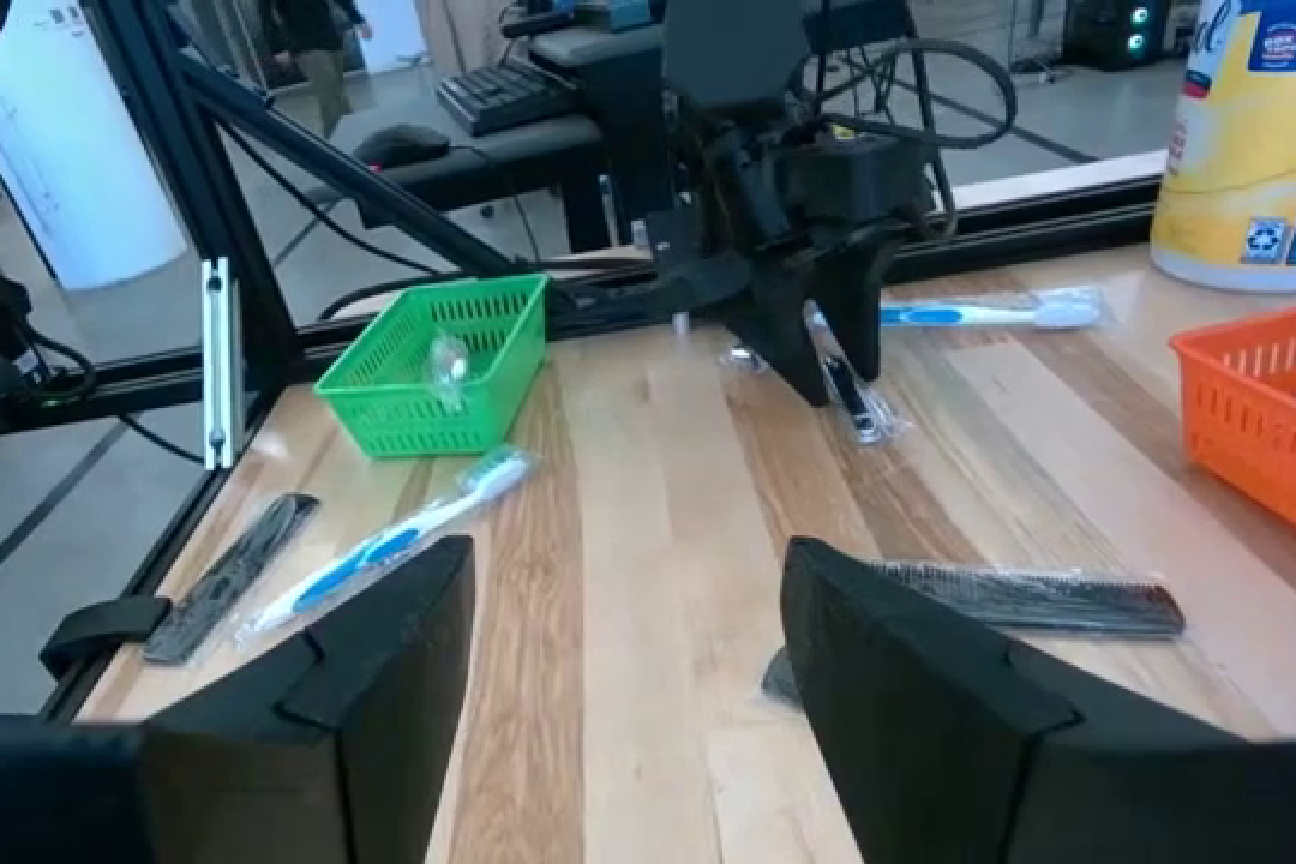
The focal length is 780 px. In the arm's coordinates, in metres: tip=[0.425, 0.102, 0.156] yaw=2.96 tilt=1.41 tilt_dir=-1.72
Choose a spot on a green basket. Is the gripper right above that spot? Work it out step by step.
Green basket: pixel (397, 418)
Where the gripper would land: below the picture
Offset right in the picture ≈ -0.131 m
Offset up in the picture ≈ 0.311 m
Picture right, in the arm's axes = (cos(yaw), sin(yaw)) = (cos(2.96), sin(2.96)) = (-0.984, 0.181)
Picture up, in the arm's axes = (-sin(yaw), cos(yaw)) = (-0.181, -0.984)
Move = offset right × picture right + offset up × picture up = -0.131 × (-0.984, 0.181) + 0.311 × (-0.181, -0.984) = (0.073, -0.330) m
Goal = tip + move = (0.425, 0.102) + (0.073, -0.330) = (0.498, -0.228) m
Length of the move = √(0.073² + (-0.330)²) = 0.338 m
Lined up (within 0.02 m)? 0.338 ≥ 0.02, so no
